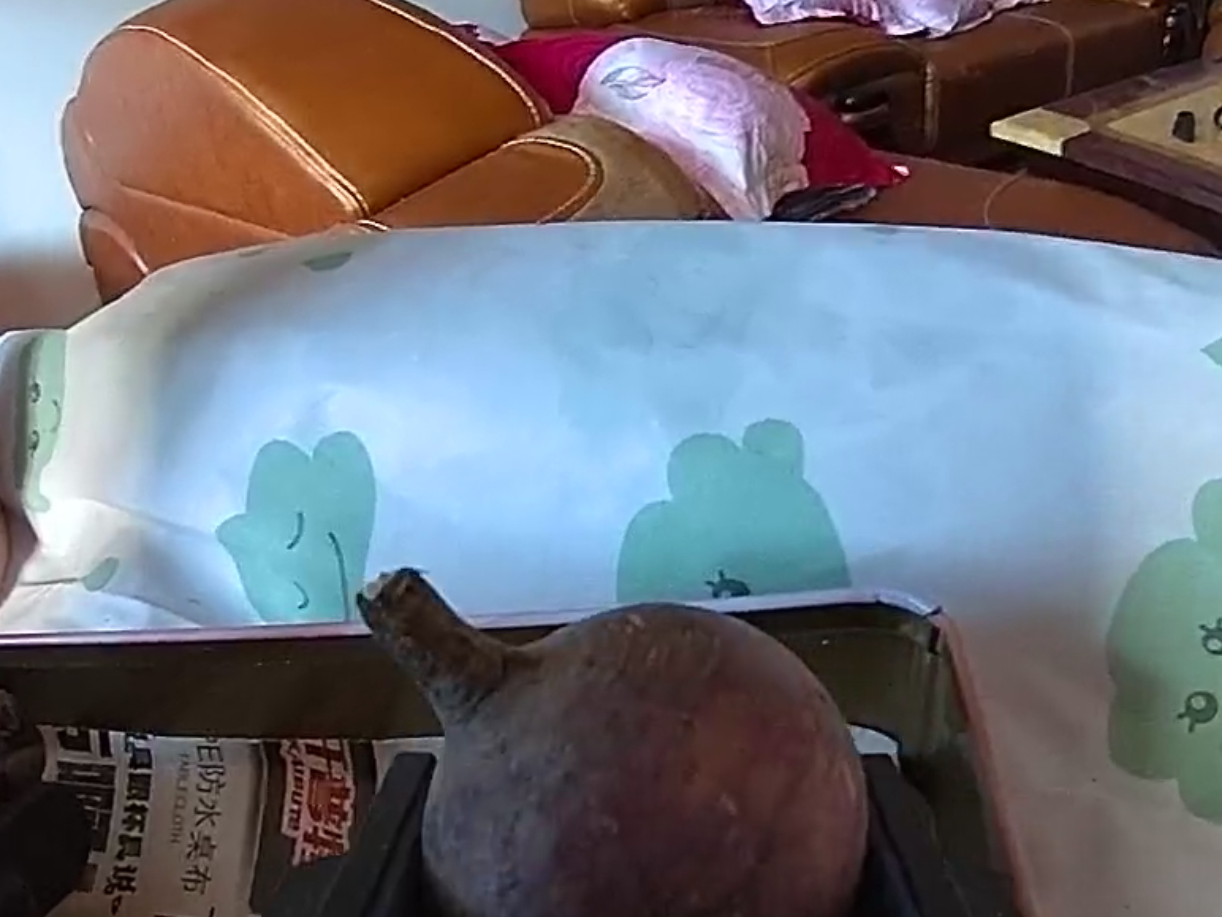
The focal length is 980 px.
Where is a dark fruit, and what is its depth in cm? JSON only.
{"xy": [643, 833], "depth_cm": 8.5}
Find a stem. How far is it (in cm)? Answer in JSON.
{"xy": [459, 662], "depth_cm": 9.3}
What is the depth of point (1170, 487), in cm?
15.3
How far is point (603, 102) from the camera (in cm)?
113.5
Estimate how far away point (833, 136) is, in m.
1.252
